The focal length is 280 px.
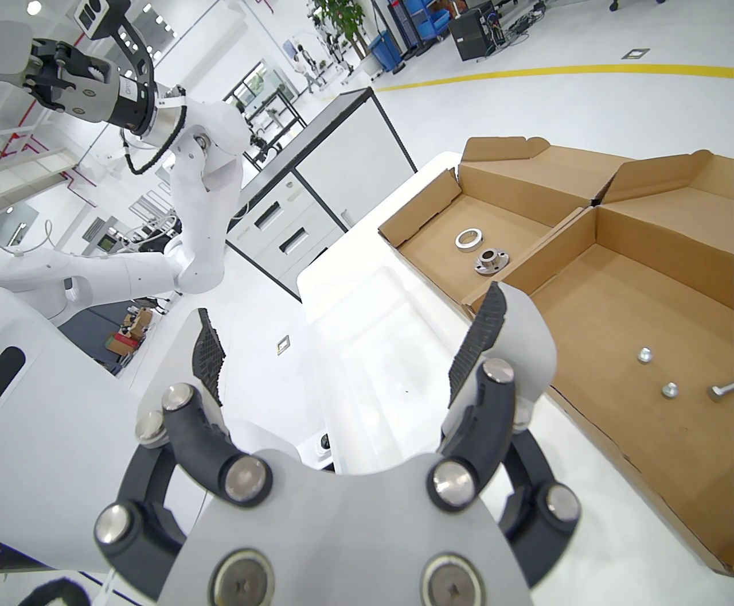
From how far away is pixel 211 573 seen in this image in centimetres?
4.4

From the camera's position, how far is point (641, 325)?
0.29m

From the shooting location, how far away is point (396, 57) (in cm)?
420.7

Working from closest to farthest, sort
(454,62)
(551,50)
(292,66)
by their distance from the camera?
(551,50)
(454,62)
(292,66)

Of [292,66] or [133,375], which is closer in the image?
[133,375]

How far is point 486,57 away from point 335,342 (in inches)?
146.56

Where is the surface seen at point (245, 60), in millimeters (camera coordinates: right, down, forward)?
(-1787, -4039, 4555)

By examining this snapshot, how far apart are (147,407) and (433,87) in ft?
13.44

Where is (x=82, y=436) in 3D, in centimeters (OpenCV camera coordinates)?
(-29.3, 15.6, 29.1)

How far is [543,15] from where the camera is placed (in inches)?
98.68

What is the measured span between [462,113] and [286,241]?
2271 mm

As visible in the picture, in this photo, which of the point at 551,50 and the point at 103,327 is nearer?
the point at 551,50

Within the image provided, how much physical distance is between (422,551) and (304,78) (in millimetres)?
6230

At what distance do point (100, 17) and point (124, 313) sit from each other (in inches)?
196.74

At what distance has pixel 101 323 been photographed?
12.519ft

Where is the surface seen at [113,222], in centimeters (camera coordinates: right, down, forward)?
(-436.3, -133.9, 500.0)

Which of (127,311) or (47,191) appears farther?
(47,191)

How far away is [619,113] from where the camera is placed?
51.39 inches

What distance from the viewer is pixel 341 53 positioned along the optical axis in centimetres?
439.6

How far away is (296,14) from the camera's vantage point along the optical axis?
4.26 meters

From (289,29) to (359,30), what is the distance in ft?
3.86

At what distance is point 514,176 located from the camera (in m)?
0.47

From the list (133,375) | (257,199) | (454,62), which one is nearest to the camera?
(257,199)
